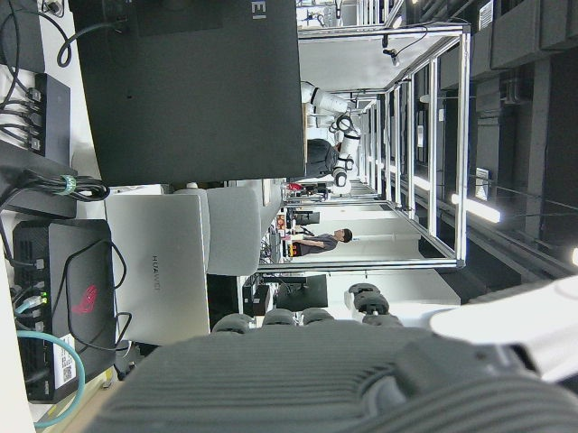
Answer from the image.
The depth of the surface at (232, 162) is 0.670 m.
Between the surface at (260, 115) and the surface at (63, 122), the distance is 0.310 m.
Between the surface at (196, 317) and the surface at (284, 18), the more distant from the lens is the surface at (196, 317).
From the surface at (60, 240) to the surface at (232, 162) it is 0.282 m.
